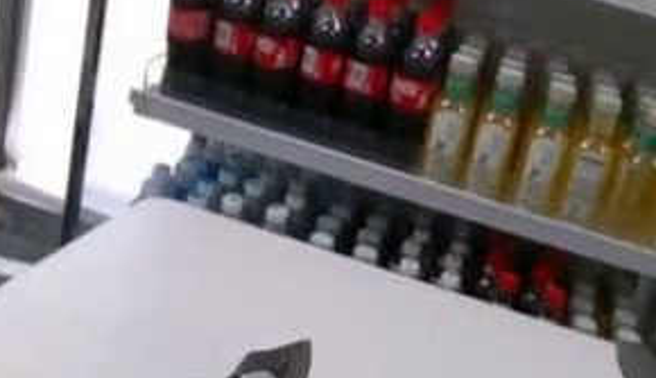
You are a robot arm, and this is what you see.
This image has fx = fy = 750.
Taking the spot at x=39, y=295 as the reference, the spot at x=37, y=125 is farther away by 1560 millimetres.
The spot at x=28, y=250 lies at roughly 2167 millimetres from the camera.
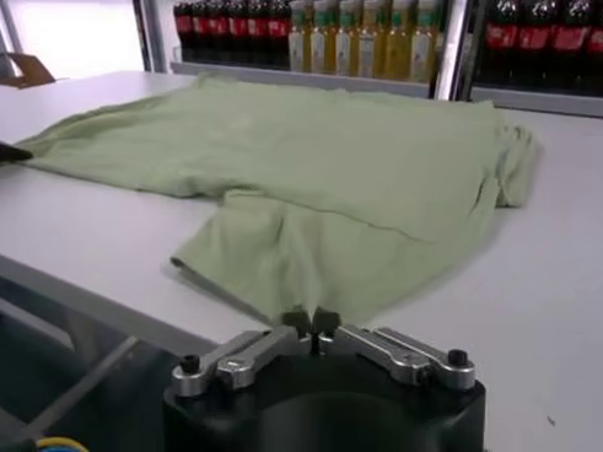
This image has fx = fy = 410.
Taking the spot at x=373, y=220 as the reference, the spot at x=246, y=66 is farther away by 970 millimetres.
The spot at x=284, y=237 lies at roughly 292 millimetres from the camera.
